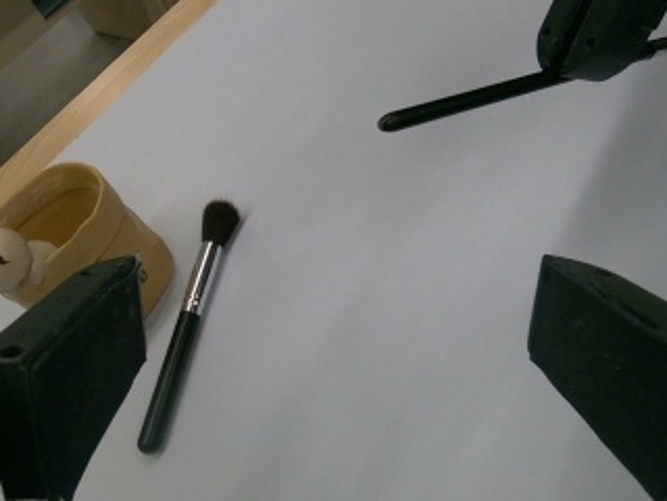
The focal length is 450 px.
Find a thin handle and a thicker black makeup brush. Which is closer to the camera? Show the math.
Thin handle: pixel (161, 406), depth ≈ 22.8 cm
Thicker black makeup brush: pixel (219, 213), depth ≈ 27.8 cm
Compare the depths: 22.8 < 27.8
Closer: thin handle
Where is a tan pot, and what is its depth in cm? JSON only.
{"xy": [67, 211], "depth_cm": 26.4}
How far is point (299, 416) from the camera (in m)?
0.21
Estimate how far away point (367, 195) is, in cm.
27.4
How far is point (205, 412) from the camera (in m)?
0.23
